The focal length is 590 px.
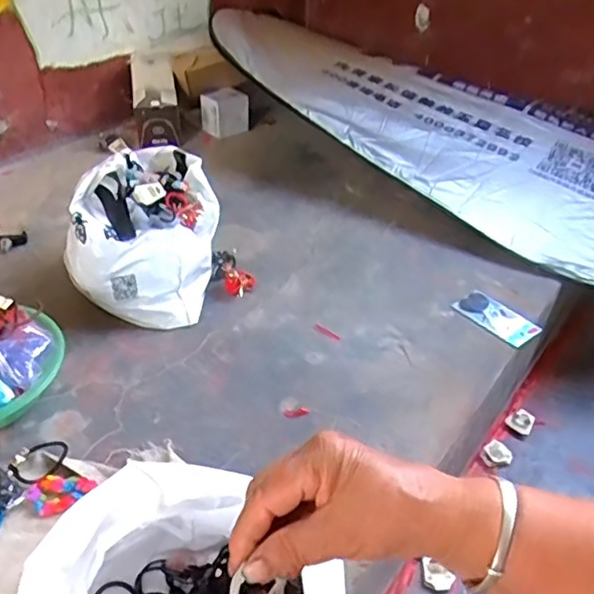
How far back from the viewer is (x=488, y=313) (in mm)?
1033

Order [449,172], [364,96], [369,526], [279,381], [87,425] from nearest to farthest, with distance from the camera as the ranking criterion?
[369,526] → [87,425] → [279,381] → [449,172] → [364,96]

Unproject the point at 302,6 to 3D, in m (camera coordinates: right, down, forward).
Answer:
(0.020, -1.088, 2.212)

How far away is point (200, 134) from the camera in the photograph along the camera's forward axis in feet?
5.417

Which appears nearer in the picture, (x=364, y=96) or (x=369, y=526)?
(x=369, y=526)

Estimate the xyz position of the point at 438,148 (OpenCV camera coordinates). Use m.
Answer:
(0.331, -0.348, 1.386)

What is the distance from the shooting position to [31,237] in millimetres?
1168

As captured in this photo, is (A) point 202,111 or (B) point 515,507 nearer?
(B) point 515,507

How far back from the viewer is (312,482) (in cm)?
30.5

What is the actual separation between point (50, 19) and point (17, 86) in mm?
184

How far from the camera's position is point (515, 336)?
992 mm

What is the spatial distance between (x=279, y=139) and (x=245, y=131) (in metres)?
0.098

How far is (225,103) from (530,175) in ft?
2.699

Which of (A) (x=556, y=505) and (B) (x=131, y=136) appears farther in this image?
(B) (x=131, y=136)

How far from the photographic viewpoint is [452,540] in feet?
0.978

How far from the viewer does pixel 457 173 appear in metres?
1.332

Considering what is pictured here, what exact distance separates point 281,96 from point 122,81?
51.4 centimetres

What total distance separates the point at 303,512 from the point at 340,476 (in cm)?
3.2

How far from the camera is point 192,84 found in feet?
5.251

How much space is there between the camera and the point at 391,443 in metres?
0.809

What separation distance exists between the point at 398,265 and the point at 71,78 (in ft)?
3.266

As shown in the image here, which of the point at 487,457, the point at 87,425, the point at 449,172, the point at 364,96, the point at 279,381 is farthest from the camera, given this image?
the point at 364,96

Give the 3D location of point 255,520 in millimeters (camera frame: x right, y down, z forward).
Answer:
(-21, 115, 305)
